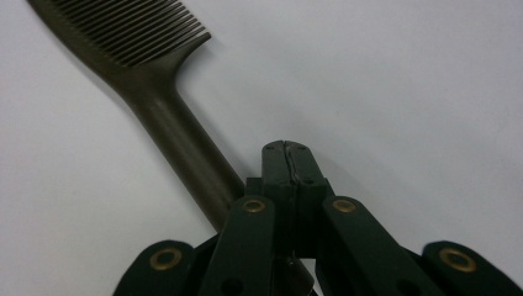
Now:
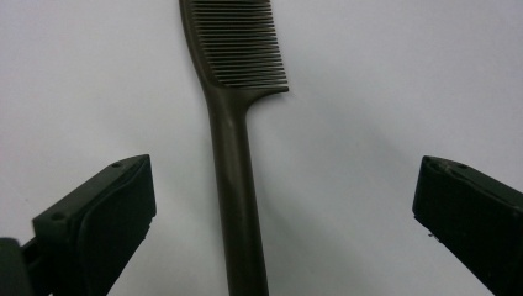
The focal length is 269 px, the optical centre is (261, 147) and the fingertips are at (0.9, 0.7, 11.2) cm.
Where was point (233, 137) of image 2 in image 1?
[171, 119]
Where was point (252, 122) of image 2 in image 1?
[186, 90]
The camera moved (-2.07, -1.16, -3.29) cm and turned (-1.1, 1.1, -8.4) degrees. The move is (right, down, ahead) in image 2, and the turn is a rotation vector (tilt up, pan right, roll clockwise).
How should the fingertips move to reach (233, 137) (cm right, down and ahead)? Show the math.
In image 1: (171, 119)
Lens distortion: small
Without the rotation = (171, 119) rotated by (1.1, -1.1, 8.4) degrees = (170, 100)
Parallax in x = 170 - 233 = -63 px
Pixels from centre = 170 - 261 = -91 px
Depth = (focal length × move right - pixels from centre × move ahead) / parallax = (269 × (-2.07) - (-91) × (-3.29)) / (-63) = (-556.83 - 299.39) / (-63) = -856.22 / (-63) = 13.6 cm
Right of the camera = (x - centre x) × depth / focal length = (233 - 261) × 13.6 / 269 = -1.4 cm
Down from the camera = (y - centre y) × depth / focal length = (137 - 147) × 13.6 / 269 = -0.5 cm
From the fingertips = (right, down, depth) - fingertips = (-1.4, -0.5, 13.6) - (0.9, 0.7, 11.2) = (-2.3, -1.2, 2.4) cm
Between the fingers? no
